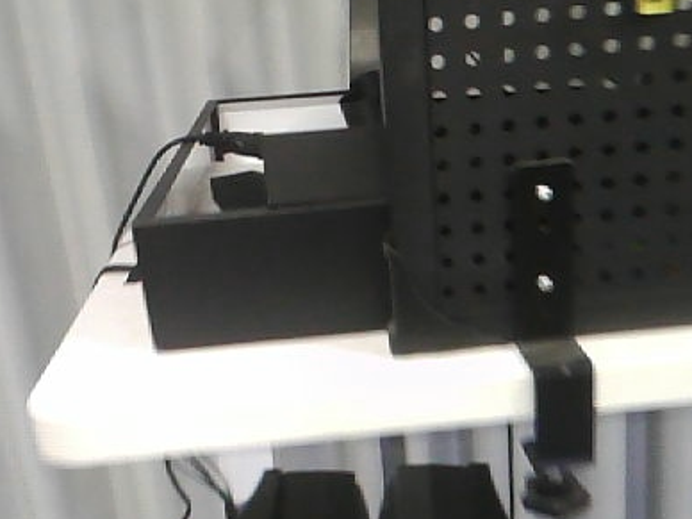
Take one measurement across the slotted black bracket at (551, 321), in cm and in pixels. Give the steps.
Actual size ≈ 17.9 cm
Edge pixels: (543, 162), (562, 516)
Apparent size = √((562 - 543)² + (516 - 162)²) = 355 px
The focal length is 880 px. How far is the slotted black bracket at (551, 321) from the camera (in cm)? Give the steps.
Depth = focal length · actual size / apparent size = 880 · 17.9 / 355 = 44.4 cm
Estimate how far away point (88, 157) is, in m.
1.112
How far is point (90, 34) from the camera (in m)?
1.074
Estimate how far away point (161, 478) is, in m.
1.271
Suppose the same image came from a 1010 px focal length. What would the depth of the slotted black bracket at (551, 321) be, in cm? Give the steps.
Depth = focal length · actual size / apparent size = 1010 · 17.9 / 355 = 50.9 cm
